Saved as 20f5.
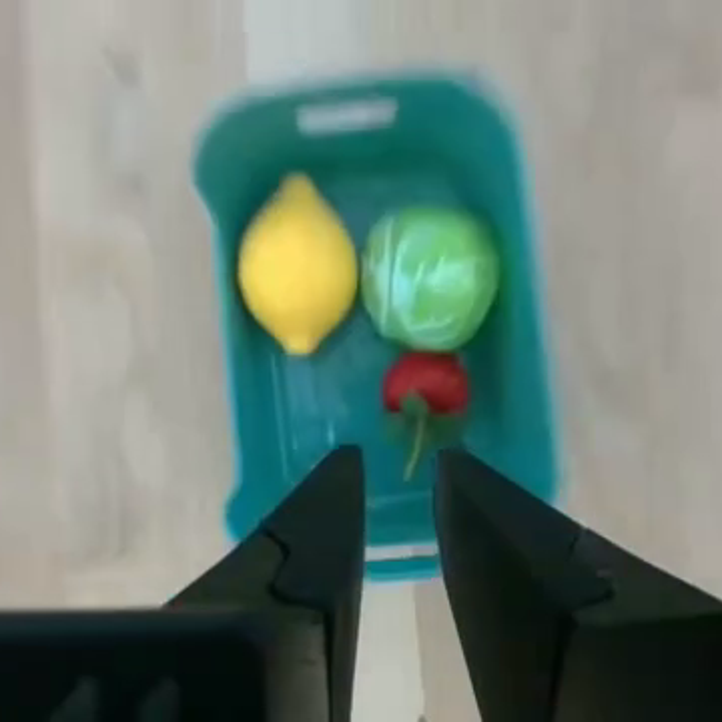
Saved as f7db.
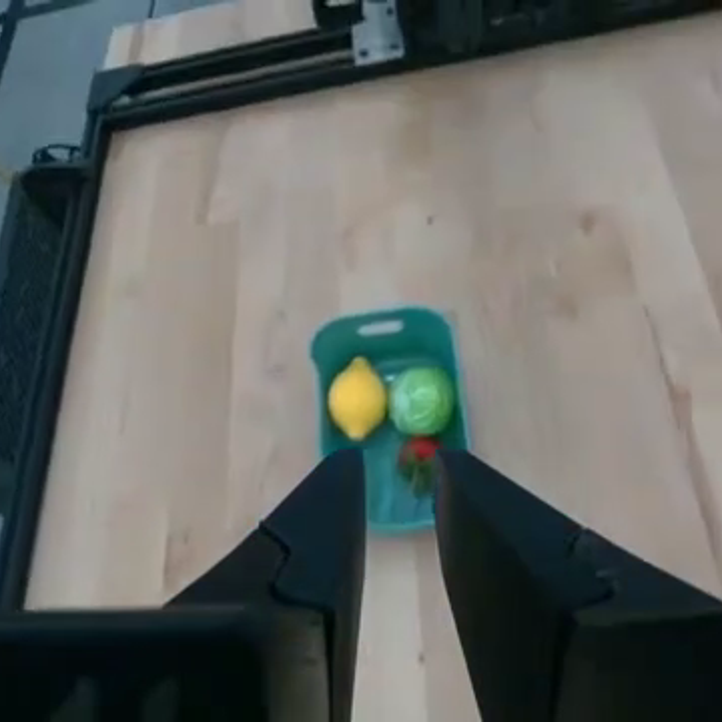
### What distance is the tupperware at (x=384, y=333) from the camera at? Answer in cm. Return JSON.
{"answer_cm": 48.0}

